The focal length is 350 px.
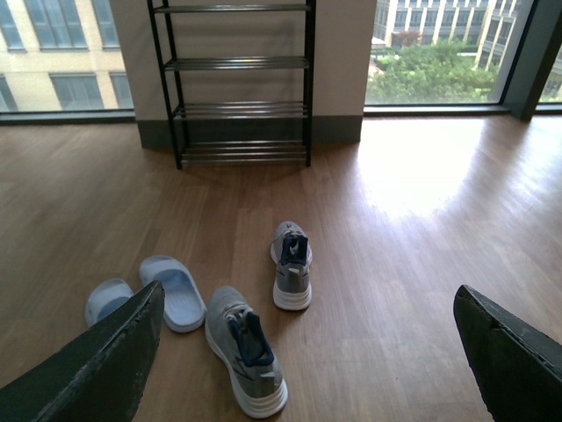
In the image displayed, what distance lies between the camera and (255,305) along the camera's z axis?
754mm

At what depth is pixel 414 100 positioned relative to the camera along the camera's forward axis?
187.1 cm

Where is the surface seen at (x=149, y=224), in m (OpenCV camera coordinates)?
(-0.375, 0.027, 0.996)

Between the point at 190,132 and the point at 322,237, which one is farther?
the point at 190,132

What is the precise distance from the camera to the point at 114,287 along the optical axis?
743 millimetres

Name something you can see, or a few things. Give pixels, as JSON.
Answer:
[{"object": "rack", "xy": [242, 84]}, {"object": "sneakers", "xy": [246, 349]}]

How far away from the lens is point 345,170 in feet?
4.293

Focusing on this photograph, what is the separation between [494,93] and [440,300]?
1563mm

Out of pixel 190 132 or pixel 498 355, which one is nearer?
pixel 498 355

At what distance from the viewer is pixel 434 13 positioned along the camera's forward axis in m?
1.659

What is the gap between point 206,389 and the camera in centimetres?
59.6

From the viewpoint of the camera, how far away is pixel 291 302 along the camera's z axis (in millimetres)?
721

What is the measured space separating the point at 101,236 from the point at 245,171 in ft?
1.768

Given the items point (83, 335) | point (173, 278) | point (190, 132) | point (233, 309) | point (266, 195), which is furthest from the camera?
point (190, 132)

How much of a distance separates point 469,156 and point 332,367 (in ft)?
3.792

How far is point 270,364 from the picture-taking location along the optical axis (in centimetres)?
53.5

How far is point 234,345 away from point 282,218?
515 mm

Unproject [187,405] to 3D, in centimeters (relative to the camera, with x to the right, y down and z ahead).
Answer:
(-15.6, 31.7, 57.8)
